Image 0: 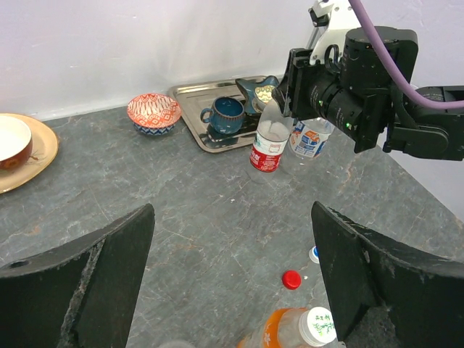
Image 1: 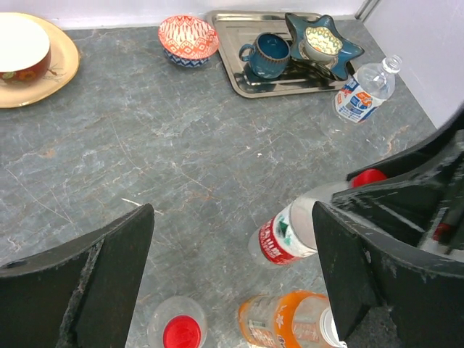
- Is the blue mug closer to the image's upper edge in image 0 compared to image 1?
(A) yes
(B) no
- (B) no
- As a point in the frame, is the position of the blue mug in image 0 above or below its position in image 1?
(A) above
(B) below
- (B) below
